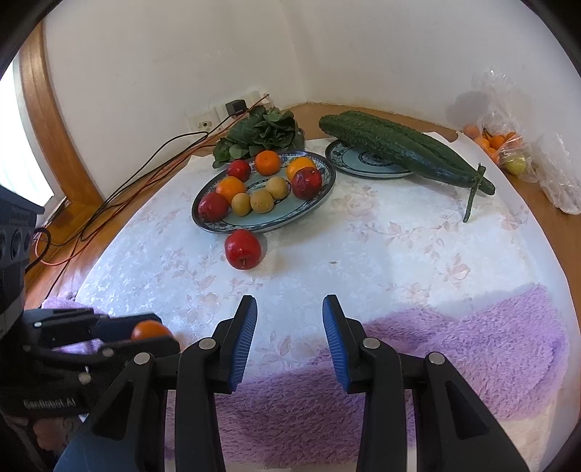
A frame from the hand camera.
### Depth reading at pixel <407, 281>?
roughly 14.7 cm

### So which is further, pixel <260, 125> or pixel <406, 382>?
pixel <260, 125>

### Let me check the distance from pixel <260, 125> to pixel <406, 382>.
roughly 35.2 cm

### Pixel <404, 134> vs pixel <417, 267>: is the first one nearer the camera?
no

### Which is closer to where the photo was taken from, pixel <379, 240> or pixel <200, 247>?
pixel <379, 240>

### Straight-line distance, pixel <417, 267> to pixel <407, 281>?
roughly 1.7 cm

